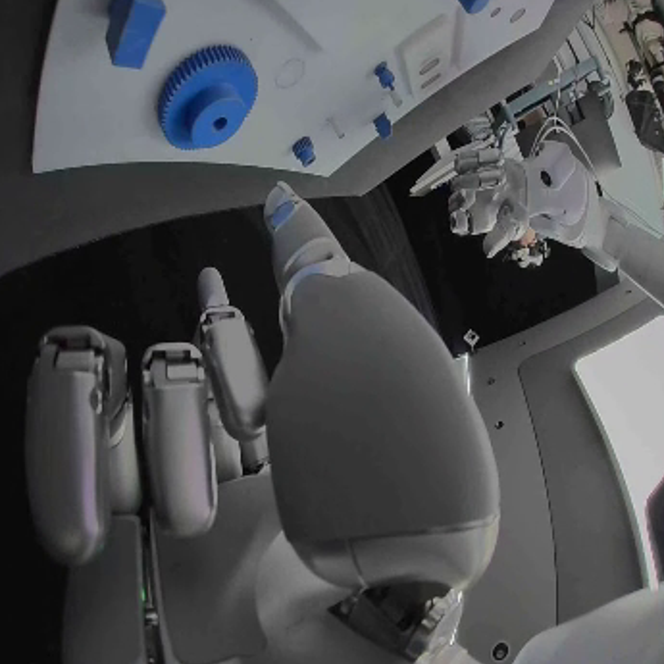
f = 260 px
* **pixel (x=187, y=85) camera distance:** 8.9cm
* **pixel (x=509, y=326) / pixel (x=187, y=85) distance:** 351.3cm
* **sensor-to-pixel (x=303, y=106) distance:** 18.7cm
* **pixel (x=432, y=97) or pixel (x=258, y=147) in front:** pixel (x=258, y=147)
* **pixel (x=193, y=203) z-depth:** 23.1cm
* **est. distance pixel (x=193, y=203) to pixel (x=432, y=97):** 35.9cm
* **measured depth of pixel (x=256, y=60):** 11.5cm
